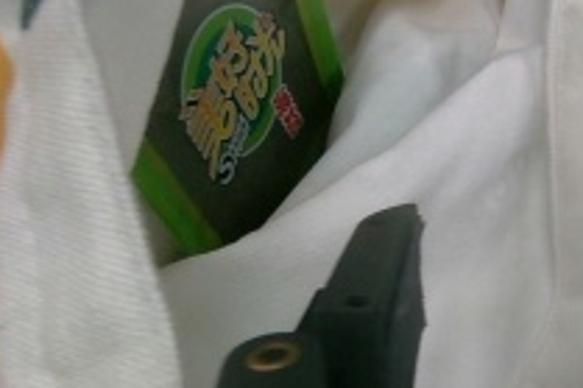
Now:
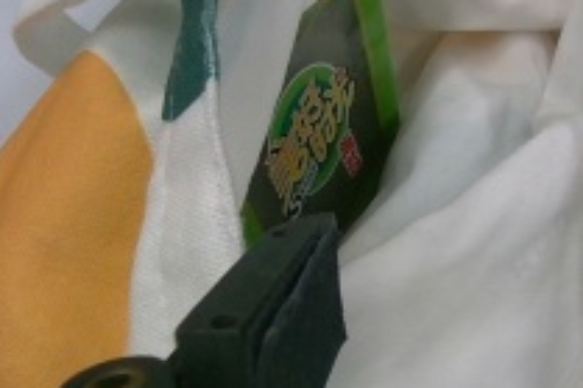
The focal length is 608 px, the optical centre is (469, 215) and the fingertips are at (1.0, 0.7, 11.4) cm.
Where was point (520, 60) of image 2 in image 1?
[468, 4]
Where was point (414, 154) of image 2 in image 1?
[355, 104]
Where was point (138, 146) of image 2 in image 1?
[1, 75]
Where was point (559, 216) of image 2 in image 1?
[517, 157]
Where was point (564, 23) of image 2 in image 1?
out of view
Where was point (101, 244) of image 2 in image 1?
out of view
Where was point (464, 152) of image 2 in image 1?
[409, 95]
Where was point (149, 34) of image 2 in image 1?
out of view
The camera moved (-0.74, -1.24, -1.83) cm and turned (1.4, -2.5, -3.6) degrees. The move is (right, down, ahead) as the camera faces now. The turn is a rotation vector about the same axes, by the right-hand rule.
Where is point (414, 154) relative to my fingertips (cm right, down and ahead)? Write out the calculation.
In image 1: (355, 104)
Lens distortion: small
Corrected for the turn = (355, 104) rotated by (-1.4, 2.5, 3.6) degrees = (389, 114)
Shift in y = 114 - 154 = -40 px
Pixels from centre = 114 - 215 = -101 px
Depth = (focal length * move down - pixels from centre * move ahead) / shift = (608 * (-1.24) - (-101) * (-1.83)) / (-40) = (-753.92 - 184.83) / (-40) = -938.75 / (-40) = 23.5 cm
Right of the camera = (x - centre x) * depth / focal length = (414 - 469) * 23.5 / 608 = -2.1 cm
Down from the camera = (y - centre y) * depth / focal length = (154 - 215) * 23.5 / 608 = -2.4 cm
Offset = (right, down, depth) - fingertips = (-2.1, -2.4, 23.5) - (1.0, 0.7, 11.4) = (-3.1, -3.1, 12.1) cm
Between the fingers? no
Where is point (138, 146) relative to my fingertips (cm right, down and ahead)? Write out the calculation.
In image 1: (1, 75)
Lens distortion: small
Corrected for the turn = (1, 75) rotated by (-1.4, 2.5, 3.6) degrees = (53, 68)
Shift in x = 53 - 138 = -85 px
Pixels from centre = 53 - 469 = -416 px
Depth = (focal length * move right - pixels from centre * move ahead) / shift = (608 * (-0.74) - (-416) * (-1.83)) / (-85) = (-449.92 - 761.28) / (-85) = -1211.2 / (-85) = 14.2 cm
Right of the camera = (x - centre x) * depth / focal length = (138 - 469) * 14.2 / 608 = -7.7 cm
Down from the camera = (y - centre y) * depth / focal length = (146 - 215) * 14.2 / 608 = -1.6 cm
Offset = (right, down, depth) - fingertips = (-7.7, -1.6, 14.2) - (1.0, 0.7, 11.4) = (-8.7, -2.3, 2.8) cm
Between the fingers? no
